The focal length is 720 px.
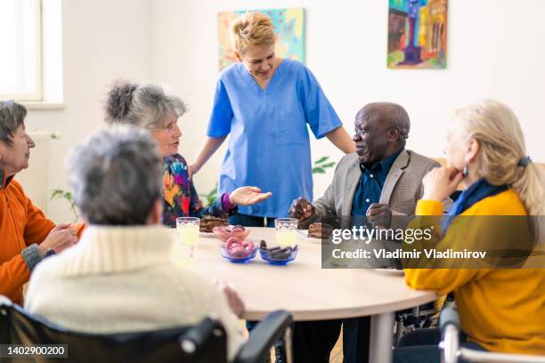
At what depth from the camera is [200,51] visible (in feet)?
18.3

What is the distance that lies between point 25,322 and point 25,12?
390cm

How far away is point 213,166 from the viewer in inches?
222

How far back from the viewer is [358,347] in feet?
8.80

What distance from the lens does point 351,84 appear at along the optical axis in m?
4.94

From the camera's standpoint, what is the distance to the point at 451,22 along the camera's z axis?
4.54m

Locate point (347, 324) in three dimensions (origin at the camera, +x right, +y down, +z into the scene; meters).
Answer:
(0.29, 0.54, 2.72)

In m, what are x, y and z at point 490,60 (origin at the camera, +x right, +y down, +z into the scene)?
(1.35, -0.75, 4.43)

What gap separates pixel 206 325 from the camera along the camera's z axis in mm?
1268

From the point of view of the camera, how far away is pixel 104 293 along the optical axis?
1325mm

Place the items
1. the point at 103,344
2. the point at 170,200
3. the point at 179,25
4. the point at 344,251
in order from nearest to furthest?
the point at 103,344 → the point at 344,251 → the point at 170,200 → the point at 179,25

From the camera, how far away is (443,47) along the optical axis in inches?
180

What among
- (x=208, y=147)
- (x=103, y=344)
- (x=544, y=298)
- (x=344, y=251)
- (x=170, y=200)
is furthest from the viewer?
(x=208, y=147)

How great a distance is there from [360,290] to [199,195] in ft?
12.5

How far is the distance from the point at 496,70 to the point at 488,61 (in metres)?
0.08

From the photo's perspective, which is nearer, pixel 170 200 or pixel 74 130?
pixel 170 200

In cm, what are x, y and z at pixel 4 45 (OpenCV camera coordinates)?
(-179, -91, 477)

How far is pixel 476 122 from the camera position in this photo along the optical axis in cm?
197

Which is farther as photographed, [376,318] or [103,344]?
[376,318]

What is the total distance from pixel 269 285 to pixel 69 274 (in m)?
0.74

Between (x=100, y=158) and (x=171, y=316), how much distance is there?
32cm

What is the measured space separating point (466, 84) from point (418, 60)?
13.8 inches
